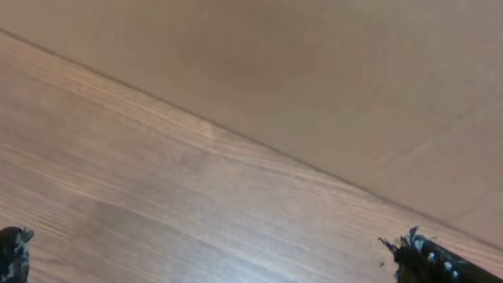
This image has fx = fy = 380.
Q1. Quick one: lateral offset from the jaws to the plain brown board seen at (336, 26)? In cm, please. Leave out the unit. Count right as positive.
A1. +11.1

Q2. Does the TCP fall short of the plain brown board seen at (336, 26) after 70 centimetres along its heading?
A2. No

